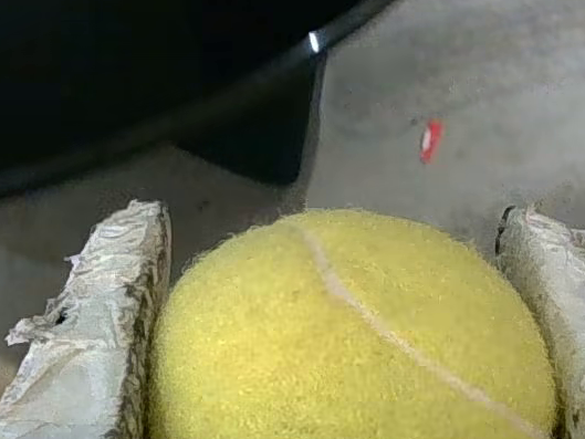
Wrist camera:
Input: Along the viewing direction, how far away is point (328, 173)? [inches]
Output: 34.9
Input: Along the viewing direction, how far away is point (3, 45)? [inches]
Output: 16.7
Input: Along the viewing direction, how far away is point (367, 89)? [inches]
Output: 37.6
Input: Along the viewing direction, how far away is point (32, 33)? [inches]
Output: 16.9
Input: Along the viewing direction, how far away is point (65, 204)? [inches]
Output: 34.6
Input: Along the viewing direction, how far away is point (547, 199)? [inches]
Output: 33.3
